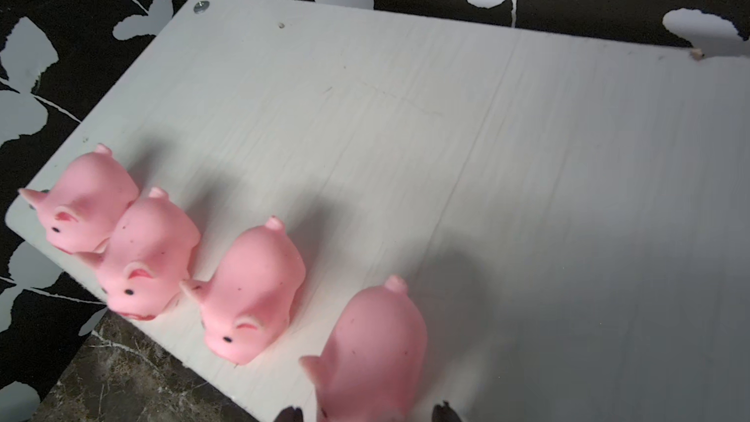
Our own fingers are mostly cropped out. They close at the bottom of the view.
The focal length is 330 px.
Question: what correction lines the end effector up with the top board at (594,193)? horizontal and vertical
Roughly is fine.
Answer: Right 9 cm / up 4 cm

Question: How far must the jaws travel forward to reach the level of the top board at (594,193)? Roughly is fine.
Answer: About 6 cm

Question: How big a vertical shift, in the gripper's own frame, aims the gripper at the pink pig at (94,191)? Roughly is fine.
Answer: Up 3 cm

